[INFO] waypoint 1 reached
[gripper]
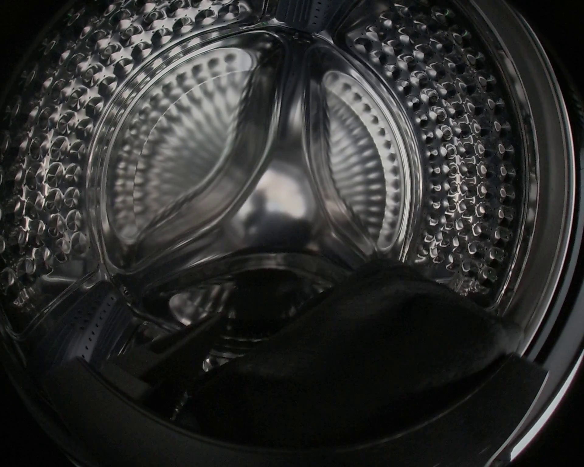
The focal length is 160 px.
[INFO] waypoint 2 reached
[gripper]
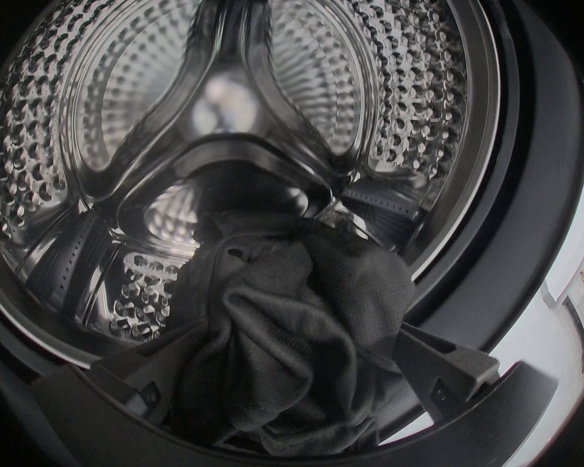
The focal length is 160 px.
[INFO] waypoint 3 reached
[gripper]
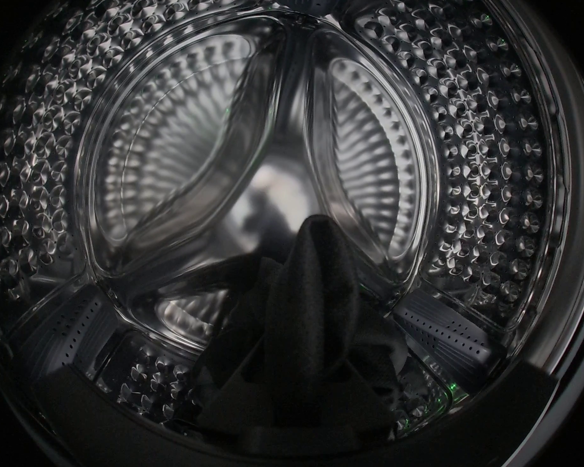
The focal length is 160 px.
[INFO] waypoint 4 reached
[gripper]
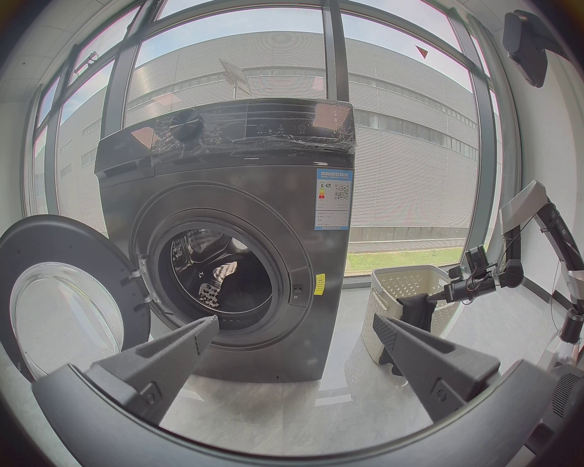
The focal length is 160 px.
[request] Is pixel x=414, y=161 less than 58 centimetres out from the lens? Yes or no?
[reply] no
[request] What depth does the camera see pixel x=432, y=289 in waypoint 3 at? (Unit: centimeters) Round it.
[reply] 20
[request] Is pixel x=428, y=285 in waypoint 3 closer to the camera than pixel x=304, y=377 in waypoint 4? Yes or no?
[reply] yes
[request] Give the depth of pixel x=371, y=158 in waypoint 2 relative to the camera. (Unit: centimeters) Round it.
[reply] 28
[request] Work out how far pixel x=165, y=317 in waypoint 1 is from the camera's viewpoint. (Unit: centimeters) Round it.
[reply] 17
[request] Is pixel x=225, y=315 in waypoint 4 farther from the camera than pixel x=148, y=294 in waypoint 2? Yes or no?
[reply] yes
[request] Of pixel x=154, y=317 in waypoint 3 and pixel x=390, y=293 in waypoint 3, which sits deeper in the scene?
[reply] pixel x=390, y=293 in waypoint 3
